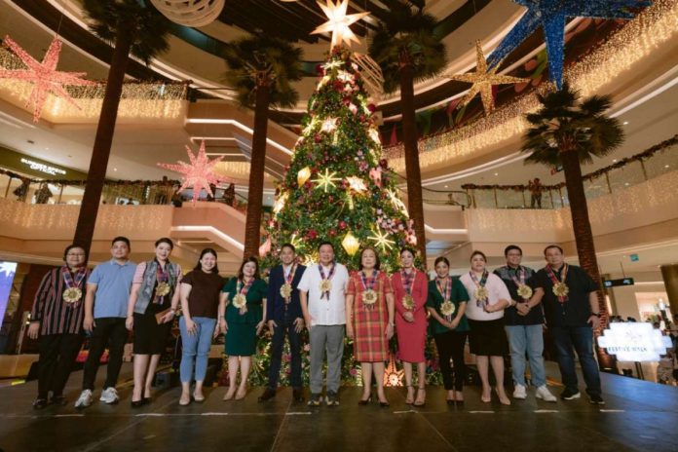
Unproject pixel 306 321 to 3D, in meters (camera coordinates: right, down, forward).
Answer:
(-0.38, 1.12, 3.92)

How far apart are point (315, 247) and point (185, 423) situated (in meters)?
2.90

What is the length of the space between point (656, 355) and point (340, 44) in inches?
375

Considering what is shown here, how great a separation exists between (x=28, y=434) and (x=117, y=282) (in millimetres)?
1589

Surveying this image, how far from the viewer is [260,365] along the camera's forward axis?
504 centimetres

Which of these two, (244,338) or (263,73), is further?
(263,73)

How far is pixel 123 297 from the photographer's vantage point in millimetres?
3951

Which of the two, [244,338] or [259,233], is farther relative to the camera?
[259,233]

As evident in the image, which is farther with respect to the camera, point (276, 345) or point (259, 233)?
point (259, 233)

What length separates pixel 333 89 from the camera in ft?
21.6

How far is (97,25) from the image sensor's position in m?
10.4

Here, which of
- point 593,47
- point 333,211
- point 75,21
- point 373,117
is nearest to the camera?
point 333,211

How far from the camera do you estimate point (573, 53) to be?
54.0 ft

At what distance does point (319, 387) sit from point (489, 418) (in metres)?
1.76

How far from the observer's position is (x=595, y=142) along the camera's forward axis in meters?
9.46

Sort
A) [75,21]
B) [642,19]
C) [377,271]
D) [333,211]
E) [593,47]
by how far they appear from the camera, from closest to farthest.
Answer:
[377,271], [333,211], [642,19], [593,47], [75,21]

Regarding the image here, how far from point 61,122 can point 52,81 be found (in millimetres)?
3478

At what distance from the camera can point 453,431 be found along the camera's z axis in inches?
113

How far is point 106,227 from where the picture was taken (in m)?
12.8

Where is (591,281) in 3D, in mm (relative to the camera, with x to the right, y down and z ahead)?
(3156, 687, 4184)

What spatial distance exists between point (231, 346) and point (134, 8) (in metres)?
11.1

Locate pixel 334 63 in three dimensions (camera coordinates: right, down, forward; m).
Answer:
(-0.09, -3.32, 6.86)

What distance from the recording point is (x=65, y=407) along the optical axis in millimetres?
3719
